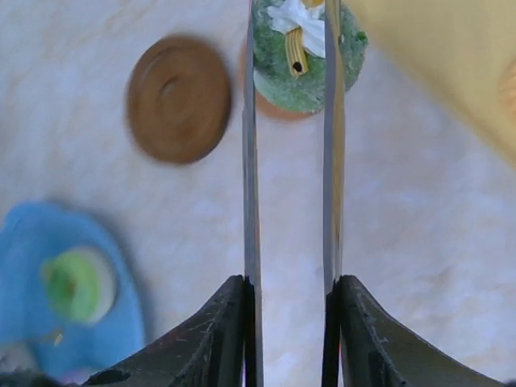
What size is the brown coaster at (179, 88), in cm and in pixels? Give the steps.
True size ≈ 10.7 cm
Edge pixels: (179, 35), (179, 163)
Size in the image = 163 - 35 = 128 px
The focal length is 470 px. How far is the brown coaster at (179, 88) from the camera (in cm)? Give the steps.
Distance from the camera = focal length × true size / size in the image = 470 × 10.7 / 128 = 39.3 cm
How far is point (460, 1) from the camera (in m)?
0.297
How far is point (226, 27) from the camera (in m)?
0.377
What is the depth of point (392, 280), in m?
0.319
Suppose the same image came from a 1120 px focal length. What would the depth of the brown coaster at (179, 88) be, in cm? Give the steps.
Distance from the camera = focal length × true size / size in the image = 1120 × 10.7 / 128 = 93.6 cm
